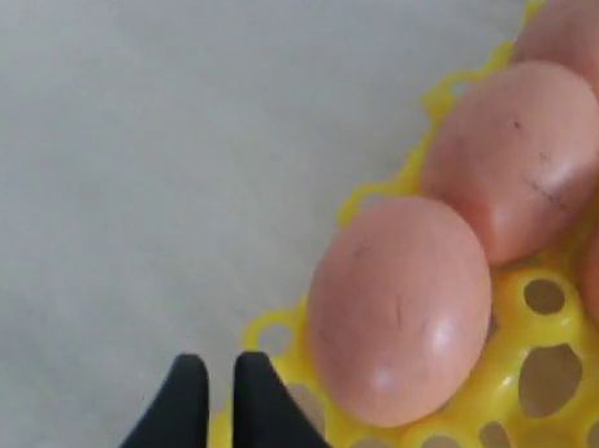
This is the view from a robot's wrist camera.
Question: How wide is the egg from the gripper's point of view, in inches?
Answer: ~1.7 inches

